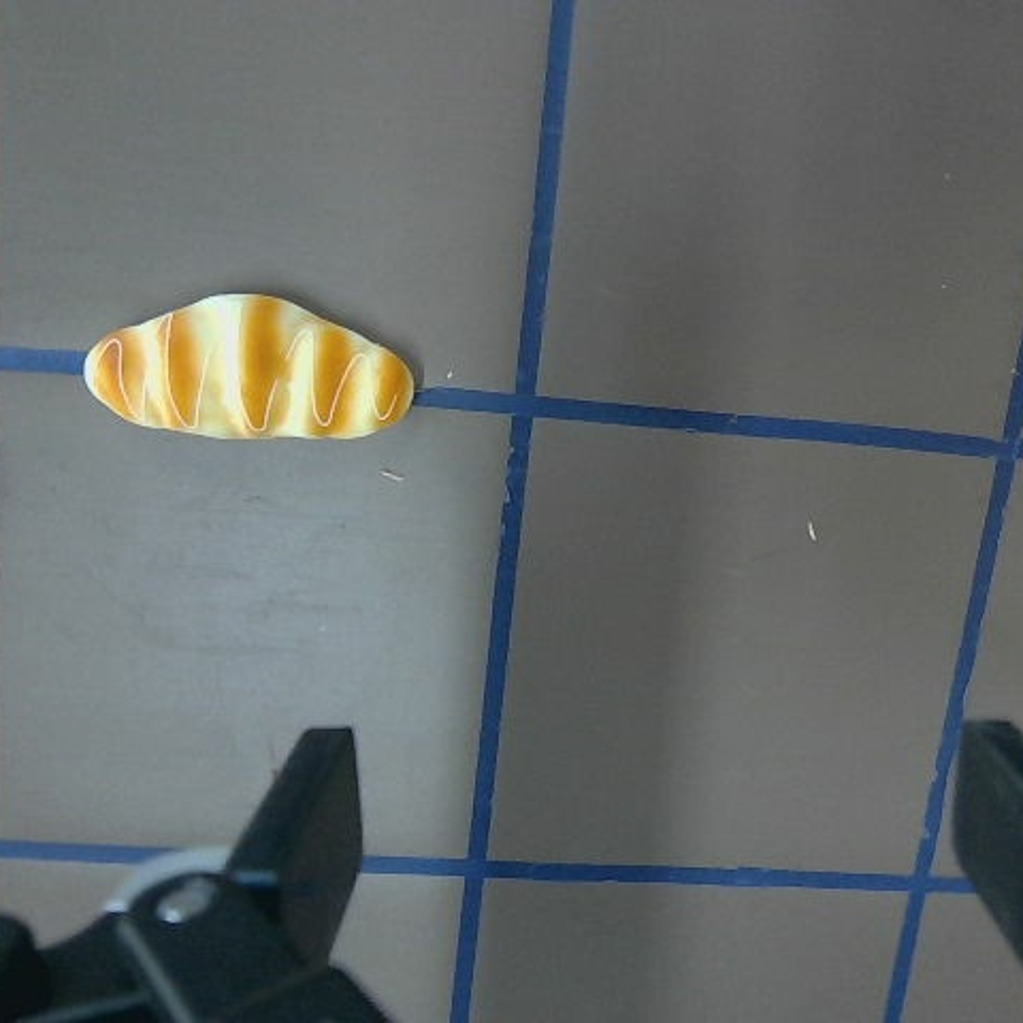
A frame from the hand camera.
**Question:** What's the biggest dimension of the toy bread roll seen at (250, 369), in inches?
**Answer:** 5.2

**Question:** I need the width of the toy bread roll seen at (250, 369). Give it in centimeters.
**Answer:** 6.0

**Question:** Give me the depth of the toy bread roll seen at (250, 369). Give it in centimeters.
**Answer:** 41.2

